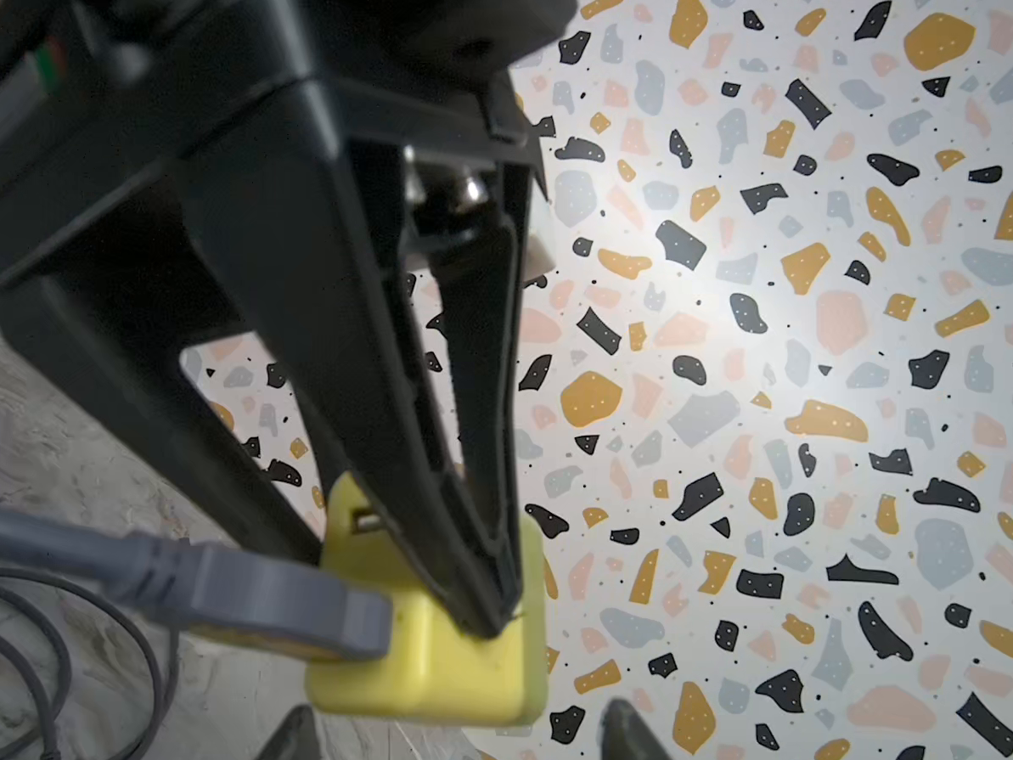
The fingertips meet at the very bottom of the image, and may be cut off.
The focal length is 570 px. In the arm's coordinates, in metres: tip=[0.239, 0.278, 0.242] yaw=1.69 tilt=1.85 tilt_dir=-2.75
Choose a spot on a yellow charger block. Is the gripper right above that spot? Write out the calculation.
Yellow charger block: pixel (435, 675)
Going straight down, the gripper lands at: (466, 732)
Gap right in the image: about -0.012 m
Gap up in the image: about -0.009 m (measured parallel to the ground, though from here the point appears above the landing spot)
Image right, in the arm's axes = (cos(yaw), sin(yaw)) = (cos(1.69), sin(1.69)) = (-0.119, 0.993)
Image up, in the arm's axes = (-sin(yaw), cos(yaw)) = (-0.993, -0.119)
Move = gap right * image right + gap up * image up = -0.012 * (-0.119, 0.993) + (-0.009) * (-0.993, -0.119) = (0.010, -0.011) m
Goal = tip + move = (0.239, 0.278) + (0.010, -0.011) = (0.249, 0.267) m
Distance to move = sqrt(0.010^2 + (-0.011)^2) = 0.015 m
Lined up (within 0.02 m)? 0.015 < 0.02, so yes
